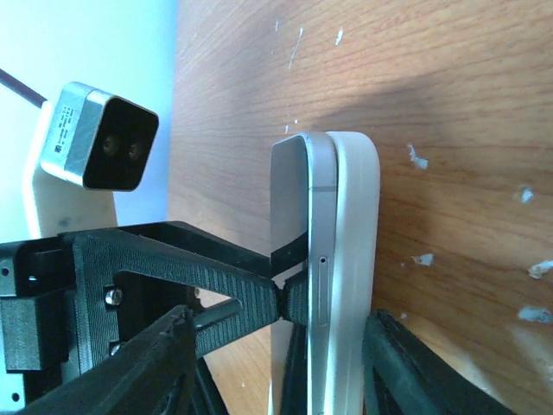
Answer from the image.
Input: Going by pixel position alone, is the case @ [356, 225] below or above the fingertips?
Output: above
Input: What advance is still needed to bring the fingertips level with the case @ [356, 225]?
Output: 0.4 inches
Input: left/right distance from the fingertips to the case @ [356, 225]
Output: right 0.8 inches
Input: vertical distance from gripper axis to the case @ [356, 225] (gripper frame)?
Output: up 1.0 inches
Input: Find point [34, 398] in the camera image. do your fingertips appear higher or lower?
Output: higher
